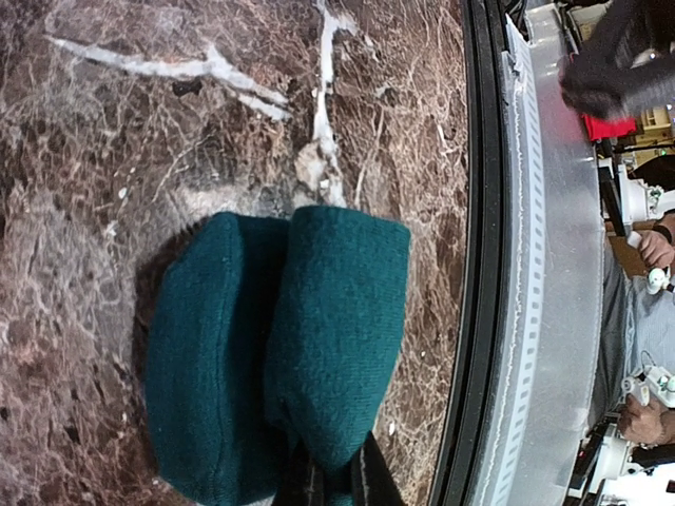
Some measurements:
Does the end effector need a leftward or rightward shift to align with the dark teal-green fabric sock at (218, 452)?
left
